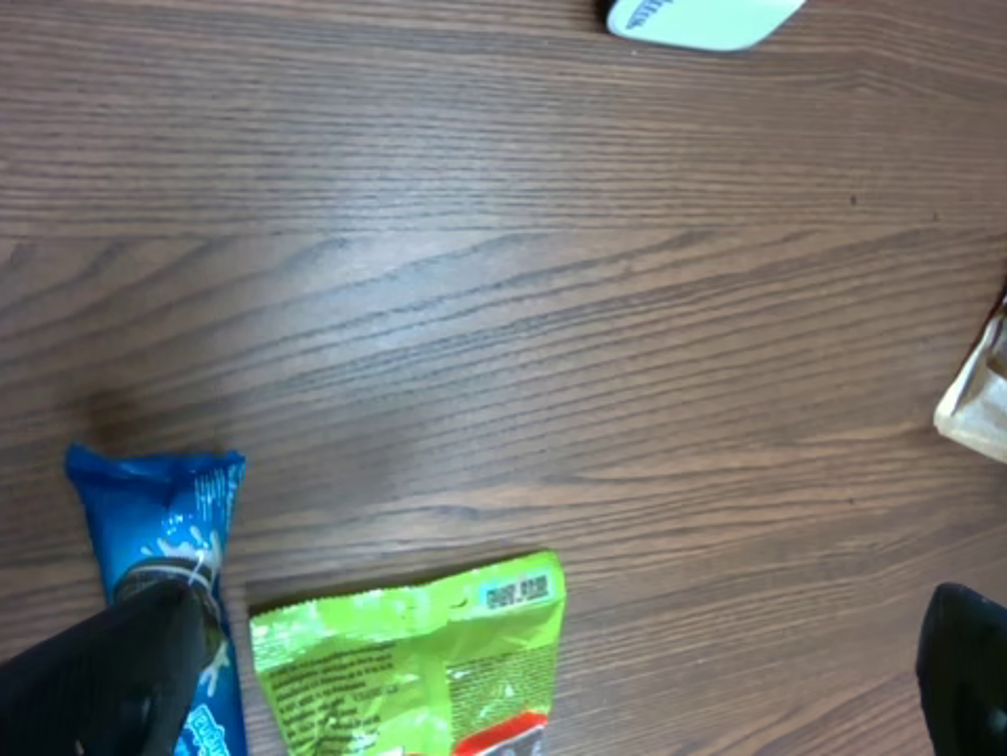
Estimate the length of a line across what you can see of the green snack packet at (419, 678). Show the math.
Real size ≈ 13.1 cm
Opposite edges: (272, 709), (556, 650)
Size in pixels = √((556 − 272)² + (709 − 650)²) = 290 px
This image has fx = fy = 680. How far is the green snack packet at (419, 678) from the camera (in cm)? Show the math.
Depth = focal length × real size / size in pixels = 680 × 13.1 / 290 = 30.7 cm
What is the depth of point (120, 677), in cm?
7.5
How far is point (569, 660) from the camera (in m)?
0.350
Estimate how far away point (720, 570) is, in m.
0.381
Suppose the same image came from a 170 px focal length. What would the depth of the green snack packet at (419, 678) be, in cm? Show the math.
Depth = focal length × real size / size in pixels = 170 × 13.1 / 290 = 7.7 cm
